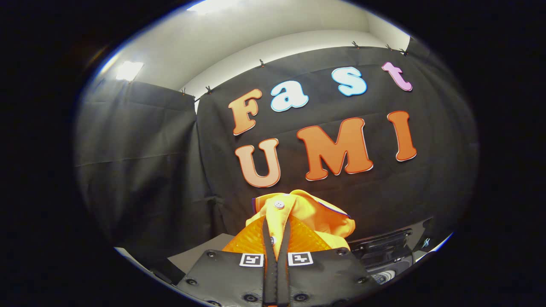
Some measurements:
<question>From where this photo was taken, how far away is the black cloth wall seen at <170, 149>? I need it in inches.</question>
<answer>~28.2 inches</answer>
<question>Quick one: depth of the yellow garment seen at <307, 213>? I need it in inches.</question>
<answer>~5.4 inches</answer>
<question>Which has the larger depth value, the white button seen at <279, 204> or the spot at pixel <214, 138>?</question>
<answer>The spot at pixel <214, 138></answer>
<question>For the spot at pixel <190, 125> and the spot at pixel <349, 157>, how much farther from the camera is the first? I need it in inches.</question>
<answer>~11.6 inches</answer>
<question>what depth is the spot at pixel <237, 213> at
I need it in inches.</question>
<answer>~36.5 inches</answer>
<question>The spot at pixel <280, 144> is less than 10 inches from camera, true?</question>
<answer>No</answer>
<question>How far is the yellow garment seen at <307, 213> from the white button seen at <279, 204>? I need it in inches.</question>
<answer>~1.4 inches</answer>
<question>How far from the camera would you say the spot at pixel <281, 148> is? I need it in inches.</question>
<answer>~31.4 inches</answer>
